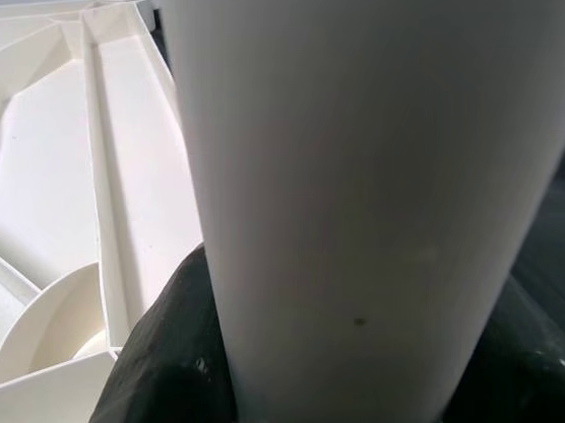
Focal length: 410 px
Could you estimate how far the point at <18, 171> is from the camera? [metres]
0.208
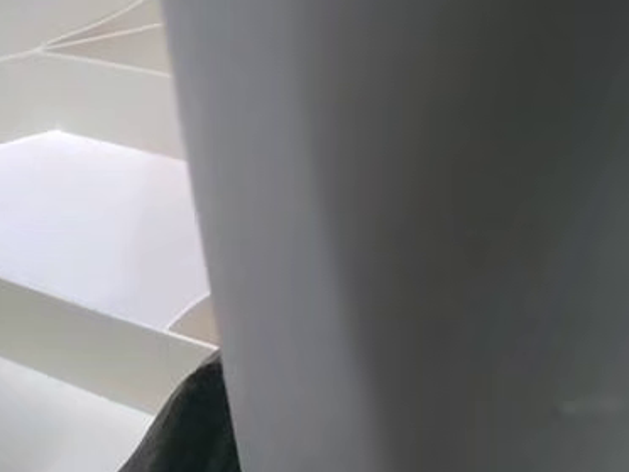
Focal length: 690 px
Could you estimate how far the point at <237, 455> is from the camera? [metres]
0.064
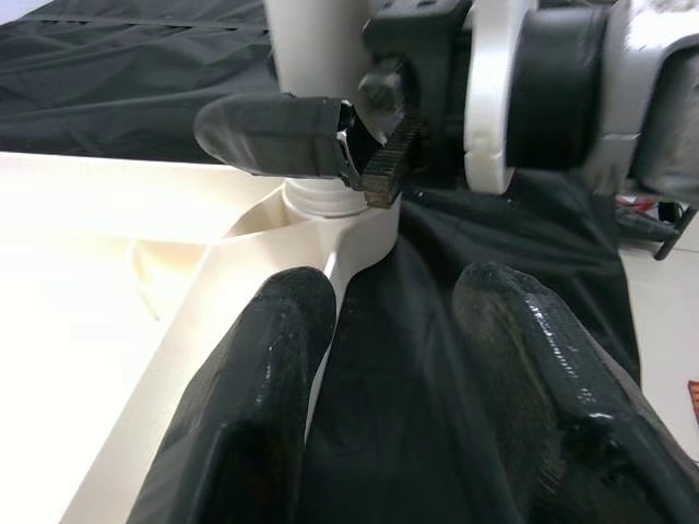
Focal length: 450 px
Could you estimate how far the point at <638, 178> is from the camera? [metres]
0.112
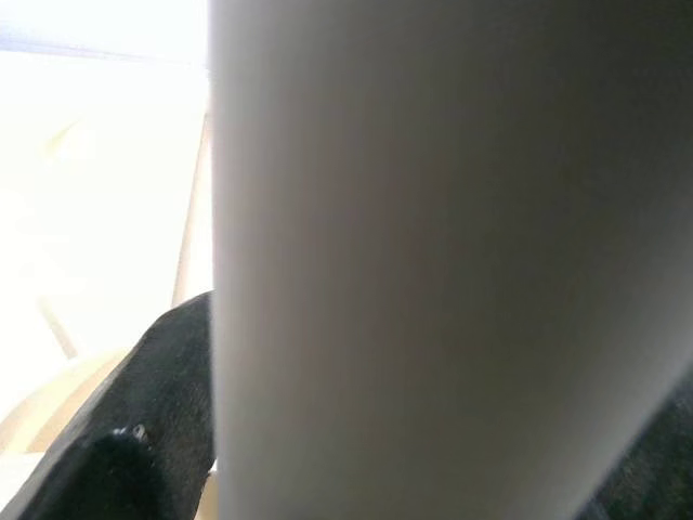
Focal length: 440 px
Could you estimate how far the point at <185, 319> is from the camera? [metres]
0.066
